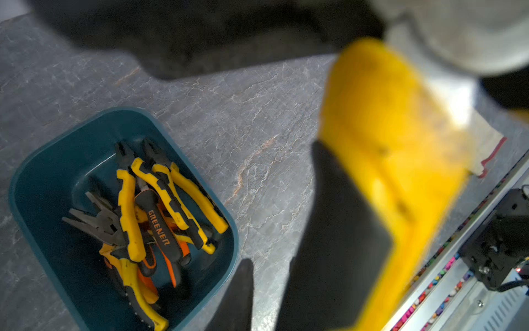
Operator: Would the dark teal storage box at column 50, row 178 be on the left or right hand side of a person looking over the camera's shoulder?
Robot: Left
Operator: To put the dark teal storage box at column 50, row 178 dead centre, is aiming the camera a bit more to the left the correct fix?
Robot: Yes
